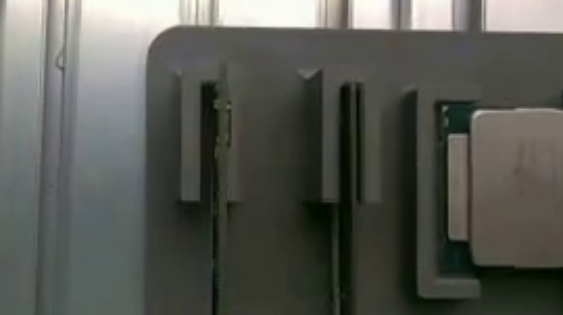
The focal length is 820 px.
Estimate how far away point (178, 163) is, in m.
0.231
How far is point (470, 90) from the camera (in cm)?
22.3
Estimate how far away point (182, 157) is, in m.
0.214
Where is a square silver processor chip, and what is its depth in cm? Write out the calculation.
Position in the image: (536, 213)
Edges: (539, 109), (539, 268)
Size in the image = 268 − 109 = 159 px
True size ≈ 4.3 cm
Depth = focal length × true size ÷ size in the image = 820 × 4.3 ÷ 159 = 22.2 cm
